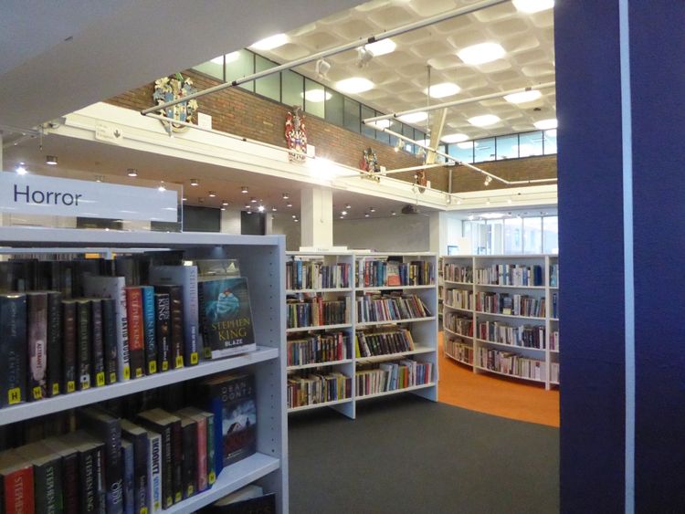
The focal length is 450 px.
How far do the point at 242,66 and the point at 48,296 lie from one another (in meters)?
9.25

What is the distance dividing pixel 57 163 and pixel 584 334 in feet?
27.6

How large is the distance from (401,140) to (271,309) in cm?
576

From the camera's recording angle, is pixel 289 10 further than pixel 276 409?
Yes

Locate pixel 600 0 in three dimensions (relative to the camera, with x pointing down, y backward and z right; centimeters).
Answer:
(-85, -148, 85)

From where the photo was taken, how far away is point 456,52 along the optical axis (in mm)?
9008

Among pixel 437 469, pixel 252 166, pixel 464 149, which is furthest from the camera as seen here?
pixel 464 149

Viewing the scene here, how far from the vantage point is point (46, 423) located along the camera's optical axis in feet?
4.36

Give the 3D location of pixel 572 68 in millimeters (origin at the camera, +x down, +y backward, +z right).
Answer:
(-648, -1545, 791)

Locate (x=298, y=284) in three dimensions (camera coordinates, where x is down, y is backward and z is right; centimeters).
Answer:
(30, -499, -49)

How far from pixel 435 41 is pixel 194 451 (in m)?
8.89

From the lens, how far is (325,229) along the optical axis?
10.6 meters

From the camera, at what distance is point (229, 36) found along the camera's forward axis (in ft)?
11.6

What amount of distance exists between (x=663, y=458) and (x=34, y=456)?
70.7 inches

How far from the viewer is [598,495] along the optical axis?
149 centimetres

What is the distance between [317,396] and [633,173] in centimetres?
422

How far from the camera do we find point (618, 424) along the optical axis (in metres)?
1.45

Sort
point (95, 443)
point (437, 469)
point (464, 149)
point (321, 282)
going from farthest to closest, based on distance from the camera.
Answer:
1. point (464, 149)
2. point (321, 282)
3. point (437, 469)
4. point (95, 443)

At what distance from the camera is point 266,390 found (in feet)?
5.62

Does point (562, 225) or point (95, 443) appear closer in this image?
point (95, 443)

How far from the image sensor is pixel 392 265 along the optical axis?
224 inches

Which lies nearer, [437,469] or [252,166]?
[437,469]

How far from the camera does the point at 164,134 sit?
6.90 metres
